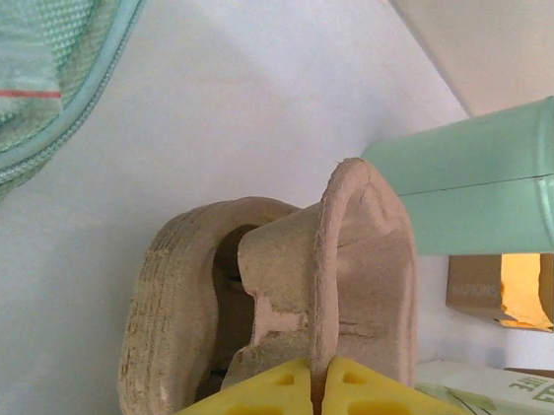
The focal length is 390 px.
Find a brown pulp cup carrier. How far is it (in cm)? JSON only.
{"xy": [329, 258], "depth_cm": 9.5}
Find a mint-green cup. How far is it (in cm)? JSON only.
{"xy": [487, 184], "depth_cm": 24.4}
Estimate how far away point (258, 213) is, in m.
0.149
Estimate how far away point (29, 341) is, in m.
0.156
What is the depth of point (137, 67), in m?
0.195
